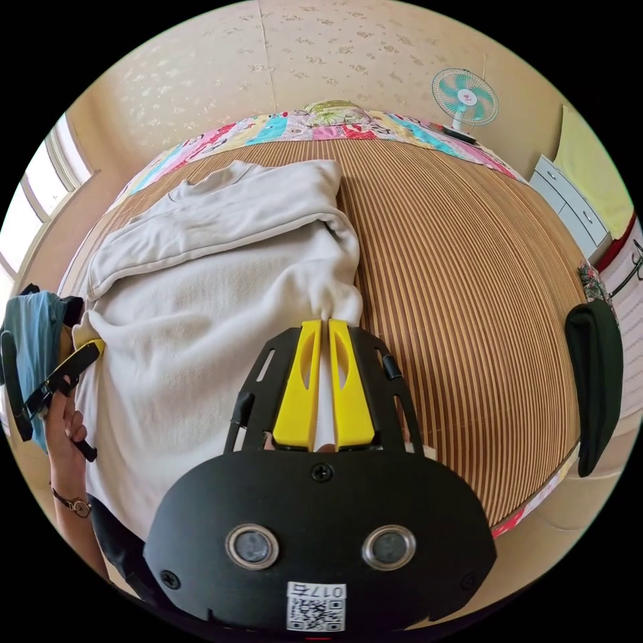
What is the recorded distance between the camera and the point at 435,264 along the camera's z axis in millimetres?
195

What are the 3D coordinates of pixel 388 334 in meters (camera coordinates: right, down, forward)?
(0.061, 0.006, 0.167)

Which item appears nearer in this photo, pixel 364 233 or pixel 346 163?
pixel 364 233

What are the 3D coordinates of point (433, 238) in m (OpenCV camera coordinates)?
(0.152, -0.122, 0.213)

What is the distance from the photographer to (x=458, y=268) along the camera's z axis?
7.56 inches

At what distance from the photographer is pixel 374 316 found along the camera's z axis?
17.5cm

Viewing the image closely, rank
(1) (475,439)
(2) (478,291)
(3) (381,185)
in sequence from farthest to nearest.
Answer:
(3) (381,185) > (2) (478,291) > (1) (475,439)

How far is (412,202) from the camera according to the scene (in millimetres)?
247

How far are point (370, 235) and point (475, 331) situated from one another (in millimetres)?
168

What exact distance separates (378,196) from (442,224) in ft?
0.36

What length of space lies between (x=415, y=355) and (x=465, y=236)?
0.711ft

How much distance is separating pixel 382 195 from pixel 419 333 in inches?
9.43

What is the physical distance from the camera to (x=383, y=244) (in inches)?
8.27

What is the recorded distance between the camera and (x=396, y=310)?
0.18 m

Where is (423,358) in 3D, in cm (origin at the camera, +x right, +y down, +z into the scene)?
(9.3, 2.8, 15.6)

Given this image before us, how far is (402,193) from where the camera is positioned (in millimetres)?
258

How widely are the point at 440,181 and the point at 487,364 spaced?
1.263 ft

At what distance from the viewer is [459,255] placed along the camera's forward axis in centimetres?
20.0

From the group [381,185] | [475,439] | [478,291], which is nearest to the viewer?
[475,439]

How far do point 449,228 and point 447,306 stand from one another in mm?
147

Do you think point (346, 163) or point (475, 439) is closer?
point (475, 439)

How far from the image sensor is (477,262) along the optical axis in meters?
0.20

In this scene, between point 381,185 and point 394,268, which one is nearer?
point 394,268
